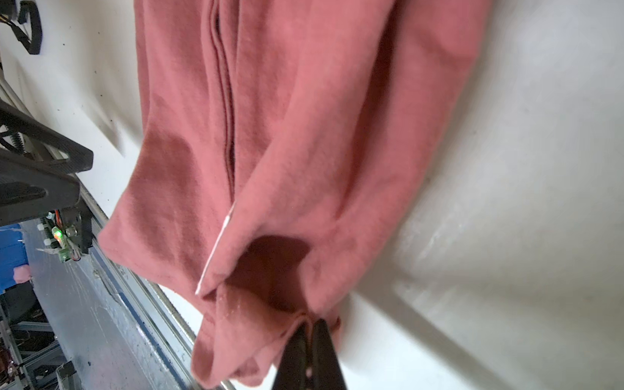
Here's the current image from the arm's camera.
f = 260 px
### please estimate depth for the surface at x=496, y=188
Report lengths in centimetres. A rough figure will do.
Approximately 7cm.

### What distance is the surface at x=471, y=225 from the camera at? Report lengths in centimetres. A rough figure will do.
Approximately 8cm.

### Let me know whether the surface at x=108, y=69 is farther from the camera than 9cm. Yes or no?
Yes.

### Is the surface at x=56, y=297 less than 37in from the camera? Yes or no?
Yes.

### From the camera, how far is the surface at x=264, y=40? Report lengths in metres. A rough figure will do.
Approximately 0.08m.

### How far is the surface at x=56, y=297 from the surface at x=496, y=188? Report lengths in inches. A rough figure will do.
Approximately 29in.

